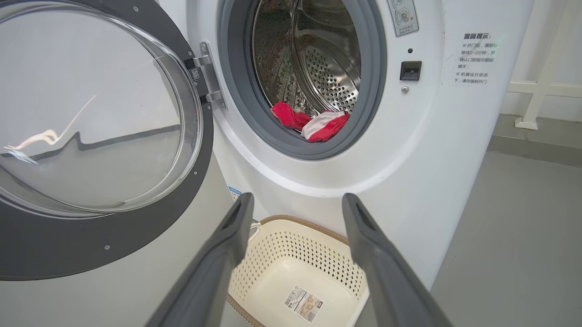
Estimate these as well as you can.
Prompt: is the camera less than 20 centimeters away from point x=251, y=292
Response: no

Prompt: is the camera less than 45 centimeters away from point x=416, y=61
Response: yes

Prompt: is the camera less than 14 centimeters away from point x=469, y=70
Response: no

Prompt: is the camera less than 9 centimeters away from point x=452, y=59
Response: no

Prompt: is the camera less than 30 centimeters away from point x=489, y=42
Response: yes

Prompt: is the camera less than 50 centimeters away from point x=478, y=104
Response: yes

